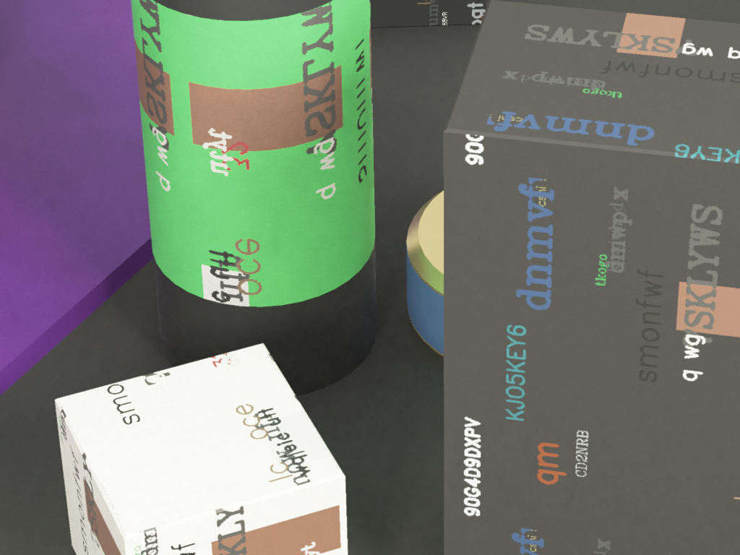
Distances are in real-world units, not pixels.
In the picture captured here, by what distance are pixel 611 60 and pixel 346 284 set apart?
0.600 feet

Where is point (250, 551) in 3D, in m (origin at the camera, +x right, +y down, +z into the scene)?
(-0.035, 0.080, 0.767)

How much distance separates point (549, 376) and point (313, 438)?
0.081 meters

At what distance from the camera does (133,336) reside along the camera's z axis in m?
0.917

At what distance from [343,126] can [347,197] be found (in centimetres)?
2.8

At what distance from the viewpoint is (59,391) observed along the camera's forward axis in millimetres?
894

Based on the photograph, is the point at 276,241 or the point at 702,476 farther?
the point at 276,241

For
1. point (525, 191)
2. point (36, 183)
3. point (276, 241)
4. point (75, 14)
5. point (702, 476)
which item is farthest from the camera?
point (75, 14)

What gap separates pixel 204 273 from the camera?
2.827 feet

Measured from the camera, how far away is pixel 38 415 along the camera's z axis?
2.901 feet

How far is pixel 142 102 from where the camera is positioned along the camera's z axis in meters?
0.846

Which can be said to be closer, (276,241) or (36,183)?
(276,241)

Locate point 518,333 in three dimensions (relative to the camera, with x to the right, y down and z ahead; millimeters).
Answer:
(41, 16, 730)

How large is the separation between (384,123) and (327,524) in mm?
281

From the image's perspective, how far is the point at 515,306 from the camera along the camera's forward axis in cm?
72.5

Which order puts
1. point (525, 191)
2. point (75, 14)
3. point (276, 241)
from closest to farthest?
point (525, 191)
point (276, 241)
point (75, 14)

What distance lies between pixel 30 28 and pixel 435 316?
0.261m

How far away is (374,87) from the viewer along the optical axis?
41.01 inches

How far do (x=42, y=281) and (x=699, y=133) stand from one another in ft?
1.032

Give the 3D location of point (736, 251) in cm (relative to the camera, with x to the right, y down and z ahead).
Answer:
(9.7, -0.7, 69.8)

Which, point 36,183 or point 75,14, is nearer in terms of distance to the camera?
point 36,183

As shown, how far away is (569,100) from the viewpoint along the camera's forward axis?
2.311ft

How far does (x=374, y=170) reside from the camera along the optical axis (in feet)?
3.267
